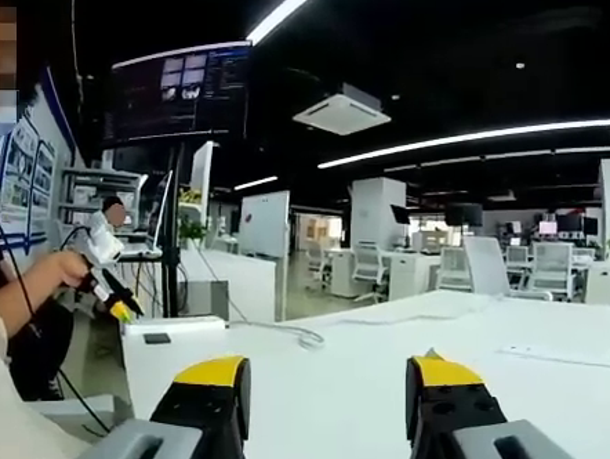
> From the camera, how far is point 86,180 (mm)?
Close to 4133 millimeters.
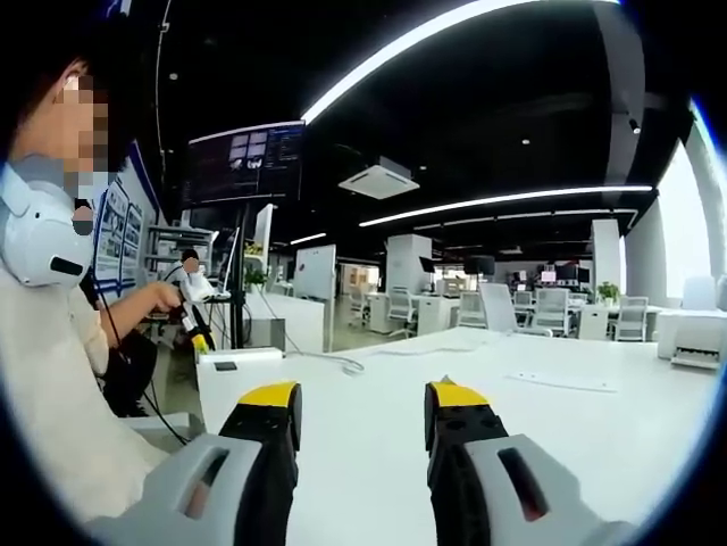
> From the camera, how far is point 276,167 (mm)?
Close to 822 millimeters.
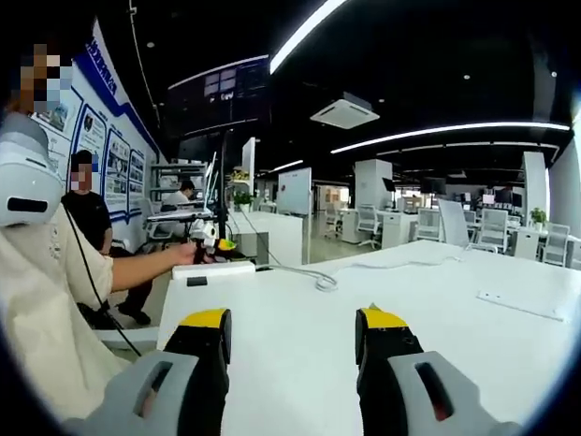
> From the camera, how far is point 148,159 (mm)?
Close to 3531 millimeters.
